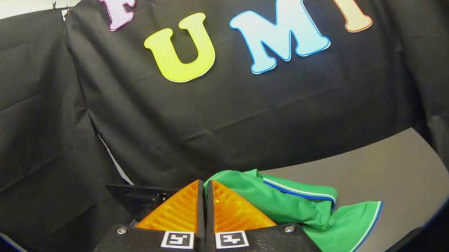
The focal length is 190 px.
Operator: How far off is the point at (288, 83) from whoever took this picture?
(a) 29.3 inches
(b) 57.0 inches
Robot: a
Operator: Camera-to-point at (47, 76) range?
(a) 15.1 inches
(b) 45.4 inches
(c) 26.2 inches
Robot: c
Operator: Give me the range from the camera to the point at (81, 5).
(a) 45.5 inches
(b) 28.2 inches
Robot: b
Operator: The point at (91, 205) — depth?
(a) 29.2 inches
(b) 101.4 inches
(c) 54.4 inches
(d) 188.9 inches
Robot: a
Operator: i need the depth for the point at (170, 130)
(a) 146.6 inches
(b) 34.8 inches
(c) 71.4 inches
(d) 17.0 inches
Robot: b
